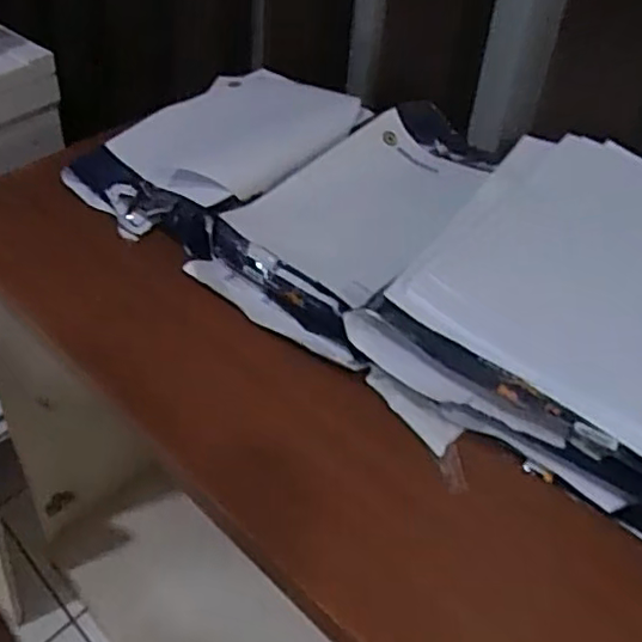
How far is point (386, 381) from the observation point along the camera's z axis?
0.627 meters

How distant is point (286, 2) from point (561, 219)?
961mm

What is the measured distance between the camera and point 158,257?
2.363ft

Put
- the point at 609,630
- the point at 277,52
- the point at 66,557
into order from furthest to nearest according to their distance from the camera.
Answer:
the point at 277,52
the point at 66,557
the point at 609,630

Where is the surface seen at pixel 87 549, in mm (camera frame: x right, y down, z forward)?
(-444, 424, 1334)

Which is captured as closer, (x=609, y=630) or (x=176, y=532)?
(x=609, y=630)

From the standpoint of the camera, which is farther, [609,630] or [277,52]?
[277,52]

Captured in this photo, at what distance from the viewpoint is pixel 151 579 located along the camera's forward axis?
131.2 cm

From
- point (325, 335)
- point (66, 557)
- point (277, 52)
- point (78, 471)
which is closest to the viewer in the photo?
point (325, 335)

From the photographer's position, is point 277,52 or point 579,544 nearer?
point 579,544

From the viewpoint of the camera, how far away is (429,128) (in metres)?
0.887

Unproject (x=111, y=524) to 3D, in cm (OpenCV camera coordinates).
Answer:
(-40.2, 38.0, 134.5)

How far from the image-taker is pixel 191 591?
128.0 centimetres

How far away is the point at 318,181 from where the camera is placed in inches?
30.54

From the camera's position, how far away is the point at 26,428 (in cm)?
115.8

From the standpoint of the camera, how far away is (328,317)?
64.2 cm

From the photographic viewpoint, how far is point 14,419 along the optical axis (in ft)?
3.766

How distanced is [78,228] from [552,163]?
524 mm

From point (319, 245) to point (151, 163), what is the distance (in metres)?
0.238

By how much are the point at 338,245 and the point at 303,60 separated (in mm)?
1018

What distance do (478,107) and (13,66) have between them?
0.817 meters

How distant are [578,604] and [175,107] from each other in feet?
2.202

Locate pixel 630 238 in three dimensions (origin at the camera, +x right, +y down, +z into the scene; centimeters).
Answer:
(27.5, -8.0, 67.6)
